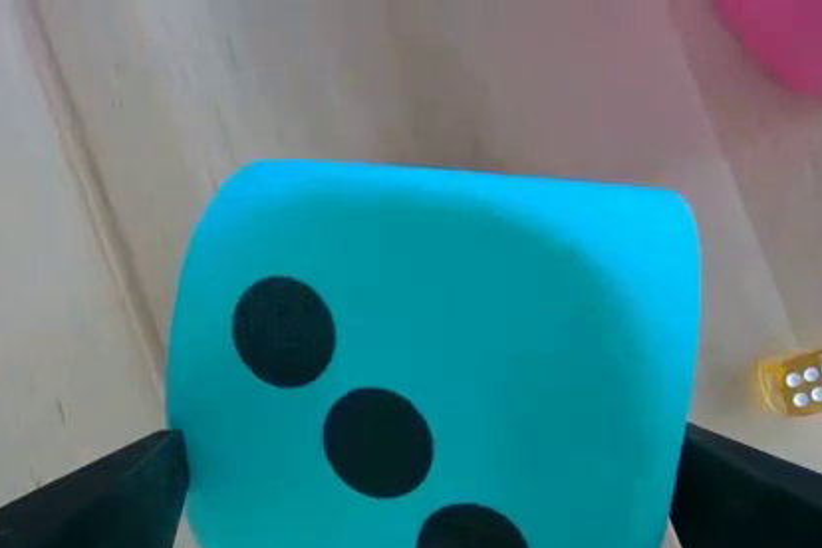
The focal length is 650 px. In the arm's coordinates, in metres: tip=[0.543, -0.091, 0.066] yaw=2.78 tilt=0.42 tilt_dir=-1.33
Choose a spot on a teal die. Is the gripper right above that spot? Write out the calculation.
Teal die: at (439, 318)
Spot straight below the gripper: (436, 462)
Offset right in the picture ≈ 0.003 m
Offset up in the picture ≈ 0.024 m
Picture right, in the arm's axes = (cos(yaw), sin(yaw)) = (cos(2.78), sin(2.78)) = (-0.935, 0.354)
Picture up, in the arm's axes = (-sin(yaw), cos(yaw)) = (-0.354, -0.935)
Move = offset right * picture right + offset up * picture up = 0.003 * (-0.935, 0.354) + 0.024 * (-0.354, -0.935) = (-0.011, -0.021) m
Target = tip + move = (0.543, -0.091) + (-0.011, -0.021) = (0.532, -0.112) m
Length of the move = sqrt((-0.011)^2 + (-0.021)^2) = 0.024 m
Lined up (within 0.02 m)? 0.024 >= 0.02, so no
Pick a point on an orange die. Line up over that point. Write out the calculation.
Orange die: at (801, 378)
Spot straight below the gripper: (436, 462)
Offset right in the picture ≈ 0.075 m
Offset up in the picture ≈ 0.013 m
Picture right, in the arm's axes = (cos(yaw), sin(yaw)) = (cos(2.78), sin(2.78)) = (-0.935, 0.354)
Picture up, in the arm's axes = (-sin(yaw), cos(yaw)) = (-0.354, -0.935)
Move = offset right * picture right + offset up * picture up = 0.075 * (-0.935, 0.354) + 0.013 * (-0.354, -0.935) = (-0.075, 0.014) m
Target = tip + move = (0.543, -0.091) + (-0.075, 0.014) = (0.468, -0.077) m
Length of the move = sqrt((-0.075)^2 + 0.014^2) = 0.076 m
Lined up already (within 0.02 m)? 0.076 >= 0.02, so no
